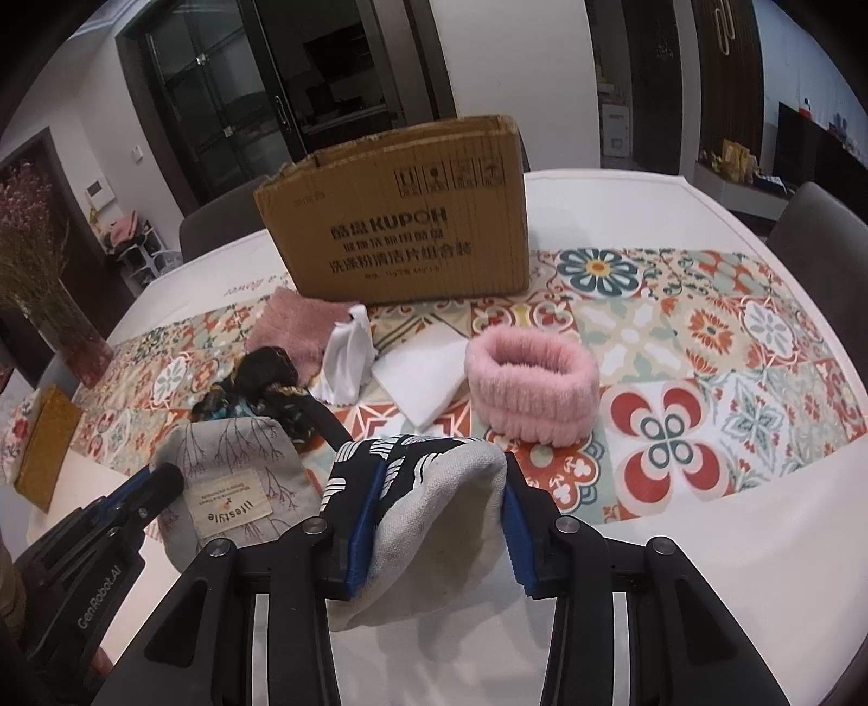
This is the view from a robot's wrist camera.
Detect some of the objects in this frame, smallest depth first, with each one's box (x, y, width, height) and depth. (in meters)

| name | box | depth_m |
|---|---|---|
| pink fluffy headband | [465, 325, 134, 121] | 0.179 |
| cardboard box | [254, 116, 275, 188] | 0.240 |
| white square cloth | [372, 323, 96, 107] | 0.254 |
| pink towel | [245, 287, 108, 100] | 0.297 |
| gray chair | [179, 177, 88, 86] | 0.652 |
| cardboard box | [601, 104, 29, 53] | 2.247 |

